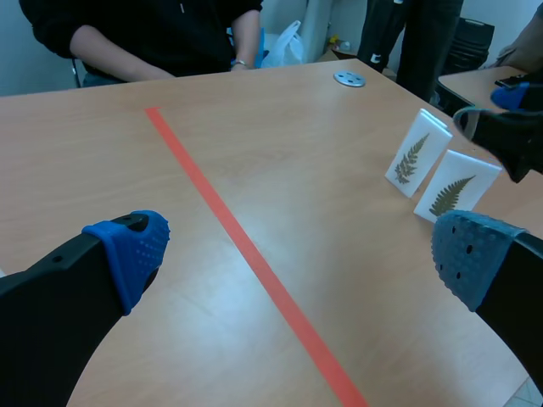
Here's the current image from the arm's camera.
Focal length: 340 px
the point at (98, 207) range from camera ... 381mm
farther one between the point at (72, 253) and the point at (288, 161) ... the point at (288, 161)
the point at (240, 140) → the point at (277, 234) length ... 181mm
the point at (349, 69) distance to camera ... 827mm
